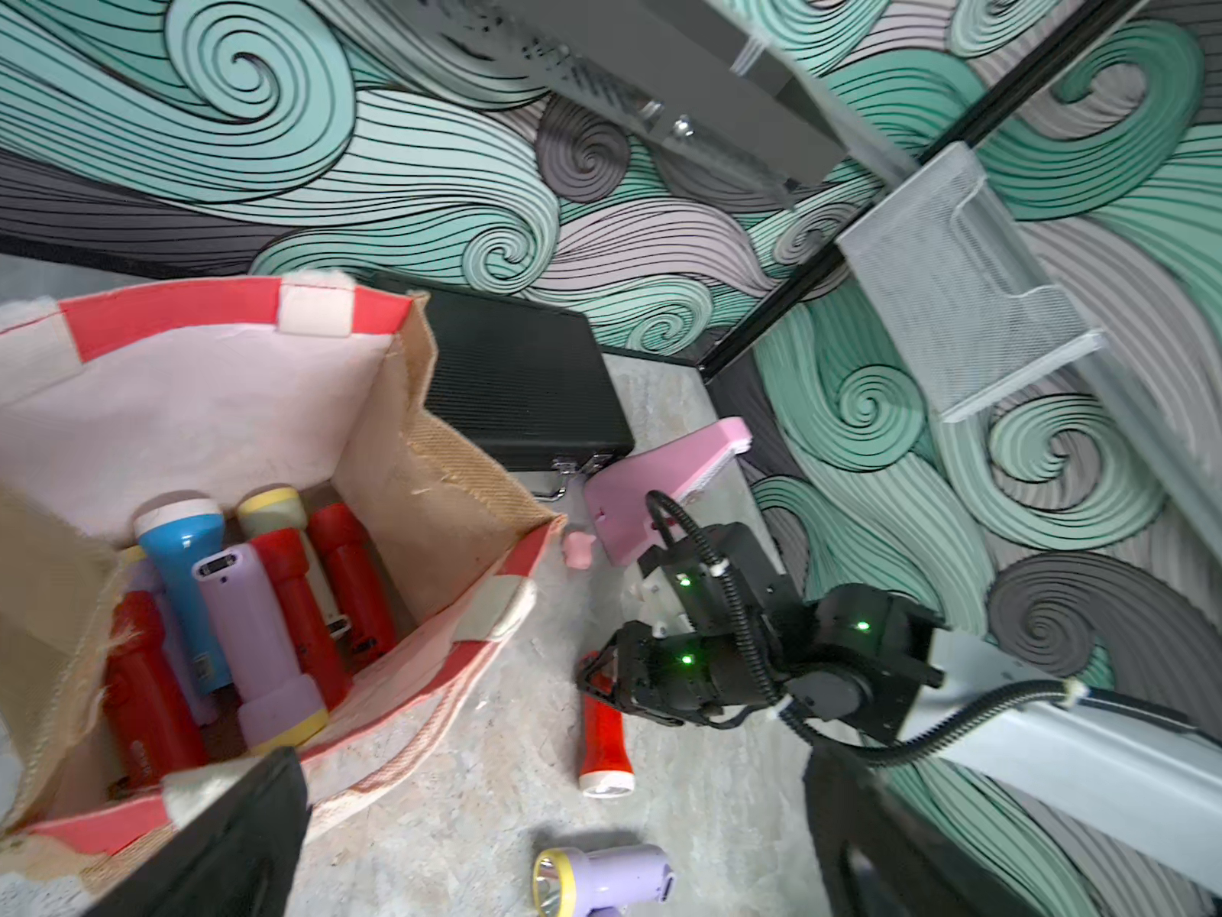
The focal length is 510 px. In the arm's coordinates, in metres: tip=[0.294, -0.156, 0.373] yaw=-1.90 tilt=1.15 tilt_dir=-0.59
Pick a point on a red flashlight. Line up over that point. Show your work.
Red flashlight: at (281, 549)
Where the gripper would land: (295, 829)
Gap right in the picture ≈ -0.059 m
Gap up in the picture ≈ 0.152 m
Picture right, in the arm's axes = (cos(yaw), sin(yaw)) = (cos(-1.90), sin(-1.90)) = (-0.323, -0.946)
Picture up, in the arm's axes = (-sin(yaw), cos(yaw)) = (0.946, -0.323)
Move = gap right · picture right + gap up · picture up = -0.059 · (-0.323, -0.946) + 0.152 · (0.946, -0.323) = (0.163, 0.007) m
New position = tip + move = (0.294, -0.156) + (0.163, 0.007) = (0.457, -0.149) m
Length of the move = √(0.163² + 0.007²) = 0.163 m
Lined up already (within 0.02 m)? 0.163 ≥ 0.02, so no
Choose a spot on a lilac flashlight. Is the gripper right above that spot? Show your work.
Lilac flashlight: at (581, 883)
Where the gripper would land: (295, 829)
Gap right in the picture ≈ 0.212 m
Gap up in the picture ≈ -0.032 m
Picture right, in the arm's axes = (cos(yaw), sin(yaw)) = (cos(-1.90), sin(-1.90)) = (-0.323, -0.946)
Picture up, in the arm's axes = (-sin(yaw), cos(yaw)) = (0.946, -0.323)
Move = gap right · picture right + gap up · picture up = 0.212 · (-0.323, -0.946) + (-0.032) · (0.946, -0.323) = (-0.099, -0.190) m
New position = tip + move = (0.294, -0.156) + (-0.099, -0.190) = (0.195, -0.346) m
Length of the move = √((-0.099)² + (-0.190)²) = 0.214 m
Lined up (within 0.02 m)? 0.214 ≥ 0.02, so no
